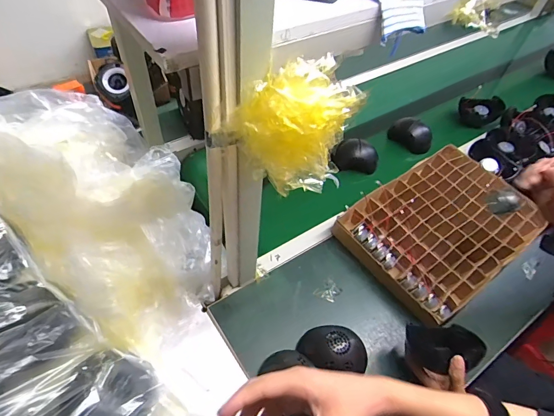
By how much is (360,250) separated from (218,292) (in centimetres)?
32.1

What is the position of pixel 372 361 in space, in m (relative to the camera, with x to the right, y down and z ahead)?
(0.186, 0.299, 0.699)

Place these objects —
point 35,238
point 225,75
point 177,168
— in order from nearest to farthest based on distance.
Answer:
point 225,75
point 35,238
point 177,168

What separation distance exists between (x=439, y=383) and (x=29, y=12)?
9.272ft

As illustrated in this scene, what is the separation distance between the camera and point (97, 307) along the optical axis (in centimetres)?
59.8

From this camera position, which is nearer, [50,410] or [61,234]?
[50,410]

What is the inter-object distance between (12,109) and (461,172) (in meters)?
1.129

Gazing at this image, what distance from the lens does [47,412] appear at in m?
0.478

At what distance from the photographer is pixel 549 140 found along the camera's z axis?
1057 millimetres

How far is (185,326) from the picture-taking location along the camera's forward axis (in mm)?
690

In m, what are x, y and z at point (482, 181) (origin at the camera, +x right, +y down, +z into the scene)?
(0.539, -0.068, 0.955)

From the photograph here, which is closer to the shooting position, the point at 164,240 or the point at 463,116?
the point at 164,240

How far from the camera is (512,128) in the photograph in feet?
3.594

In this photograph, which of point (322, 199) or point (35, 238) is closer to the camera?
point (35, 238)

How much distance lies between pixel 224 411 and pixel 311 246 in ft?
1.804

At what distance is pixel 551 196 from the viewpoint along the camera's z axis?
0.612 metres

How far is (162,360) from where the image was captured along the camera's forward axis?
0.651 m

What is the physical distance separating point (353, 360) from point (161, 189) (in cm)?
53.0

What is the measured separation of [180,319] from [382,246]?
454mm

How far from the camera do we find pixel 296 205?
1170mm

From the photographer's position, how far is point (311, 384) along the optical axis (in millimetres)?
322

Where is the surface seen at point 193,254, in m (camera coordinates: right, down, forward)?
(-0.179, 0.101, 0.769)

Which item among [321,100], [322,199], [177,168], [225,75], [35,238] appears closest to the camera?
[321,100]
